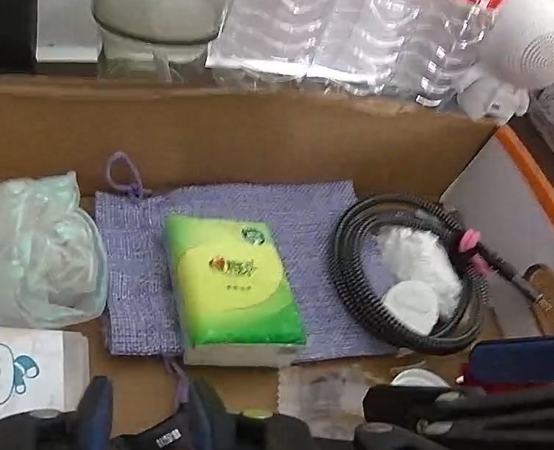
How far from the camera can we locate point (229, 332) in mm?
205

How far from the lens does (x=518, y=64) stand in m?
0.37

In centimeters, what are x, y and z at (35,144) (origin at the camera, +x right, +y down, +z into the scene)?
(-10.5, -3.7, 22.4)

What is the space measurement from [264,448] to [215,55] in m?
0.28

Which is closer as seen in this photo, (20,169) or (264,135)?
(20,169)

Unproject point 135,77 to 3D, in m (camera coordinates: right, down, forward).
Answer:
(-0.077, -0.084, 0.295)

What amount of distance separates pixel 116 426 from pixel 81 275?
0.196 feet

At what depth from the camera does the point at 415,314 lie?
25.1cm

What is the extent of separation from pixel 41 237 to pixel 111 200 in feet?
0.25

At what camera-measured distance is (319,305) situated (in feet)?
0.85

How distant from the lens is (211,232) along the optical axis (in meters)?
0.23

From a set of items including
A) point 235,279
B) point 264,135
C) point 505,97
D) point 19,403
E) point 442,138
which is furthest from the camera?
point 505,97

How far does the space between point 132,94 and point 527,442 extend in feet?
0.64

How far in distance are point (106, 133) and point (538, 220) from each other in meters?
0.23

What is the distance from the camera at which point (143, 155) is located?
249mm

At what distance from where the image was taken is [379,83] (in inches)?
15.15

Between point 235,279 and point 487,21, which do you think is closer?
point 235,279

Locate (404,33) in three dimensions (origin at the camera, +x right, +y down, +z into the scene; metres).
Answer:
(0.089, -0.126, 0.344)

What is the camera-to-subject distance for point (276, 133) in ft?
0.87

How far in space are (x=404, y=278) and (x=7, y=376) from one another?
0.621 feet

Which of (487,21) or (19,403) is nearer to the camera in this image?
(19,403)

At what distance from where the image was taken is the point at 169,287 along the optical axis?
228mm

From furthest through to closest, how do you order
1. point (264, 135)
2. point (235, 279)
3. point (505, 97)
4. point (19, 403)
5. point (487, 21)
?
1. point (505, 97)
2. point (487, 21)
3. point (264, 135)
4. point (235, 279)
5. point (19, 403)
